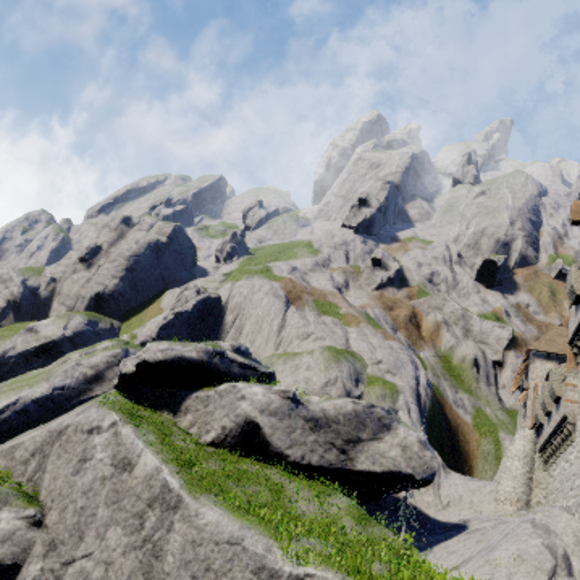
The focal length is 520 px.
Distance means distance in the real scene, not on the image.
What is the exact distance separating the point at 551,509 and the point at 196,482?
54.5 feet

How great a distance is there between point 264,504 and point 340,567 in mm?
5885

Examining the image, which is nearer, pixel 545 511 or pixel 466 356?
pixel 545 511

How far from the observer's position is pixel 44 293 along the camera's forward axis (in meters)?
67.5

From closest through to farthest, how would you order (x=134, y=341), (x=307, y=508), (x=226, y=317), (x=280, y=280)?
1. (x=307, y=508)
2. (x=134, y=341)
3. (x=226, y=317)
4. (x=280, y=280)

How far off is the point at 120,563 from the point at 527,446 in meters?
28.9

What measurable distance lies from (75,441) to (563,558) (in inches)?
896

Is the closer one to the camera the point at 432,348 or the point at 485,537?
the point at 485,537

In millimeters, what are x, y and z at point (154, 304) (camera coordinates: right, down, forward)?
(-19509, 1959, 71193)

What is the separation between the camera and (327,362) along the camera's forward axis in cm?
4648

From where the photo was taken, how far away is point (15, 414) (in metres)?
37.1

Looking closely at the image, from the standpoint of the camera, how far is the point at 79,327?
59886mm

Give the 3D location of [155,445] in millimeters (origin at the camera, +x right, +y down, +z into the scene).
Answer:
(-6952, 7784, 26085)

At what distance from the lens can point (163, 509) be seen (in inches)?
890

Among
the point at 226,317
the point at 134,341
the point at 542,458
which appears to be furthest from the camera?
the point at 226,317

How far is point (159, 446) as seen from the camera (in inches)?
1026

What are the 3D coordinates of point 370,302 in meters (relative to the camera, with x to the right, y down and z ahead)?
(9.74, 1.40, 69.49)

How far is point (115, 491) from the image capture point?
24818 millimetres

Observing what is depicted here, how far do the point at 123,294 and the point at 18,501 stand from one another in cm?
4532

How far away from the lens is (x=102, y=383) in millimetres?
42754

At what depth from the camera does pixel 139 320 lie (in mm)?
68313

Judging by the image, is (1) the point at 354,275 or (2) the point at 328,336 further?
(1) the point at 354,275

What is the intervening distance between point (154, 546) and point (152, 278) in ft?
185
